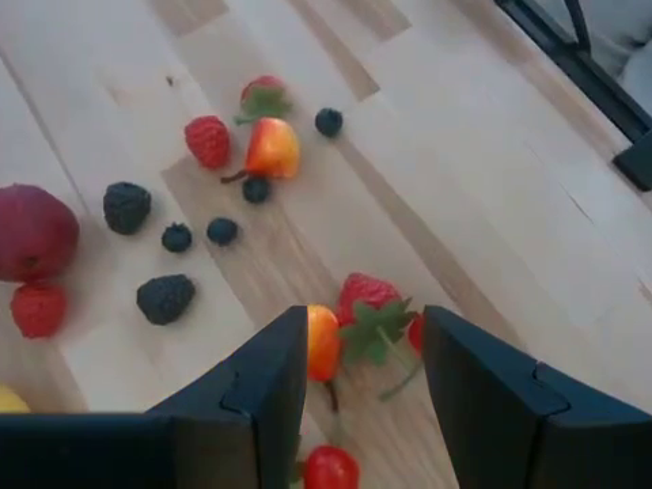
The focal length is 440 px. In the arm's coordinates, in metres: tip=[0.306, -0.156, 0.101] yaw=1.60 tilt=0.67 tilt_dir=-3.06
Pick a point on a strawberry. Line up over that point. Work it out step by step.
Strawberry: pixel (368, 298)
Where the gripper would land: (364, 356)
Gap right in the picture ~ 0.003 m
Gap up in the picture ~ 0.024 m
Picture right, in the arm's axes = (cos(yaw), sin(yaw)) = (cos(1.60), sin(1.60)) = (-0.029, 1.000)
Picture up, in the arm's axes = (-sin(yaw), cos(yaw)) = (-1.000, -0.029)
Move = gap right * picture right + gap up * picture up = 0.003 * (-0.029, 1.000) + 0.024 * (-1.000, -0.029) = (-0.024, 0.002) m
New position = tip + move = (0.306, -0.156) + (-0.024, 0.002) = (0.282, -0.154) m
Distance to move = sqrt((-0.024)**2 + 0.002**2) = 0.024 m
Already lined up (within 0.02 m)? 0.024 >= 0.02, so no
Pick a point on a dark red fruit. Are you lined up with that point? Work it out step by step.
Dark red fruit: pixel (18, 231)
Where the gripper would land: (364, 356)
Gap right in the picture ~ -0.152 m
Gap up in the picture ~ 0.051 m
Picture right, in the arm's axes = (cos(yaw), sin(yaw)) = (cos(1.60), sin(1.60)) = (-0.029, 1.000)
Picture up, in the arm's axes = (-sin(yaw), cos(yaw)) = (-1.000, -0.029)
Move = gap right * picture right + gap up * picture up = -0.152 * (-0.029, 1.000) + 0.051 * (-1.000, -0.029) = (-0.047, -0.153) m
New position = tip + move = (0.306, -0.156) + (-0.047, -0.153) = (0.259, -0.309) m
Distance to move = sqrt((-0.047)**2 + (-0.153)**2) = 0.160 m
Lined up (within 0.02 m)? 0.160 >= 0.02, so no
